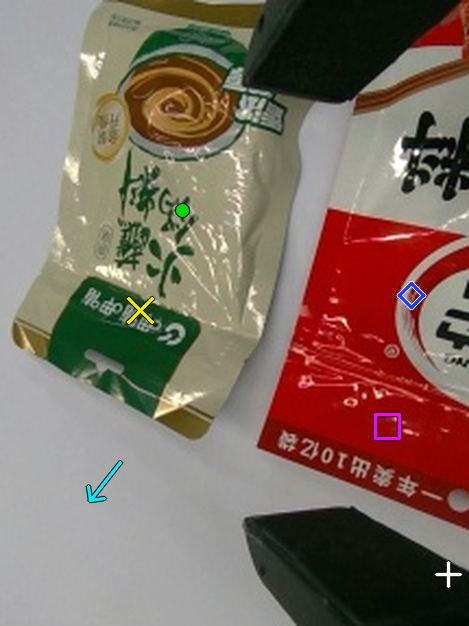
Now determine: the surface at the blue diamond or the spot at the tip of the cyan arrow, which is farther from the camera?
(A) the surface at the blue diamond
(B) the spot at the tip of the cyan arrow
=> B
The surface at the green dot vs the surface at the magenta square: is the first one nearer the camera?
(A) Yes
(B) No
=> B
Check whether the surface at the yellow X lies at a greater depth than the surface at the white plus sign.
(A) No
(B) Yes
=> B
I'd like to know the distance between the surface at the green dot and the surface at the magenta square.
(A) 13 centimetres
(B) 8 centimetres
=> A
